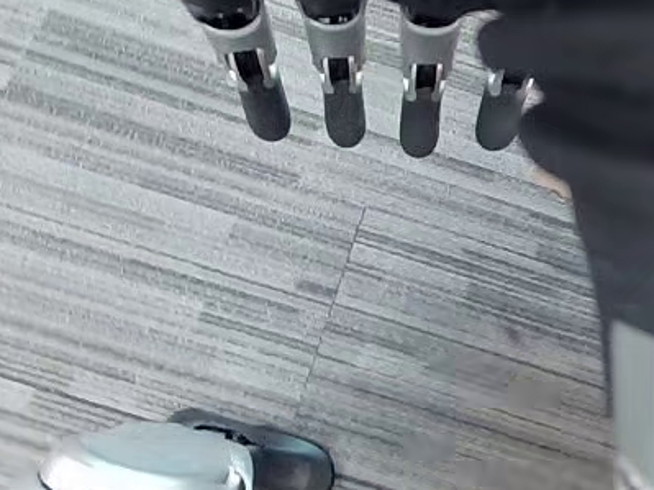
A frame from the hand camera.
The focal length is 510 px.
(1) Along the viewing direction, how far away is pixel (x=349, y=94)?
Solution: 0.194 m
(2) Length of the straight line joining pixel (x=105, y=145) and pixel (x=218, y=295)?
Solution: 0.216 m
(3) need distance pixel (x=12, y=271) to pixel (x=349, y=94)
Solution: 0.508 m
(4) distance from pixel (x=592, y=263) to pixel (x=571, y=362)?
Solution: 0.559 m
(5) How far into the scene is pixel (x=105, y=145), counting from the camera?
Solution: 0.597 m
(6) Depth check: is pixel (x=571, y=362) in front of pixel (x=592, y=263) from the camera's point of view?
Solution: no
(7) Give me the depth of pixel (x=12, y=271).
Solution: 0.564 m
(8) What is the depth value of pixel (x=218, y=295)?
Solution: 0.558 m
